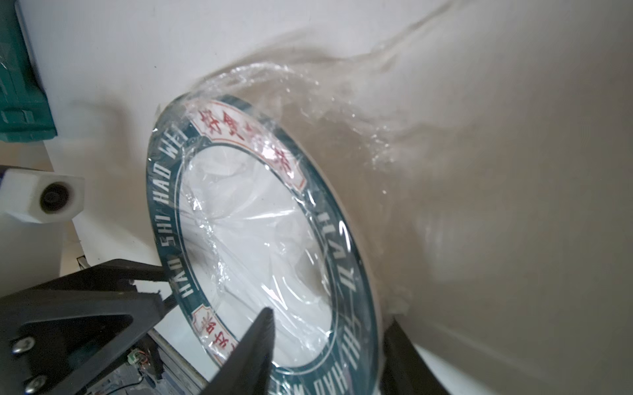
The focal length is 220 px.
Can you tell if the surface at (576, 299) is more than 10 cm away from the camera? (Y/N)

N

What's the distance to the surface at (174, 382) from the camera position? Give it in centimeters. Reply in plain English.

Its depth is about 31.9 cm.

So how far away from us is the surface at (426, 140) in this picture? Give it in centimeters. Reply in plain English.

Estimated at 6.7 cm.

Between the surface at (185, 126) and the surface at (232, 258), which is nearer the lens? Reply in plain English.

The surface at (185, 126) is closer to the camera.

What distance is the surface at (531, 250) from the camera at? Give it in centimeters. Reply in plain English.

Roughly 6.3 cm.

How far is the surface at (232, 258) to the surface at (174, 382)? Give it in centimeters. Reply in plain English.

approx 32.9 cm

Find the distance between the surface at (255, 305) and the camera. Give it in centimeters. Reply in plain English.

Around 12.9 cm.

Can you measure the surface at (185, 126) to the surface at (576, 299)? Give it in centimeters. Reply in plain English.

I'd say 15.5 cm.

